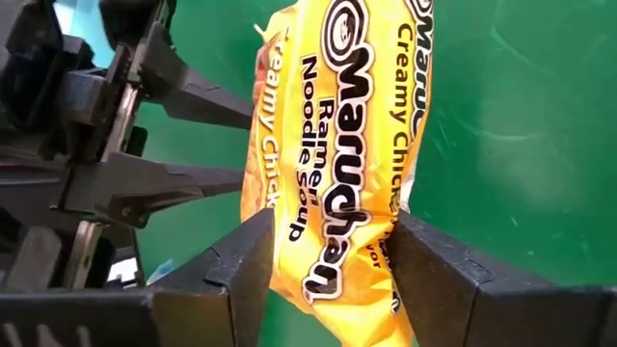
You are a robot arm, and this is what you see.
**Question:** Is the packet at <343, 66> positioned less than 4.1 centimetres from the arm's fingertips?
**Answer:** no

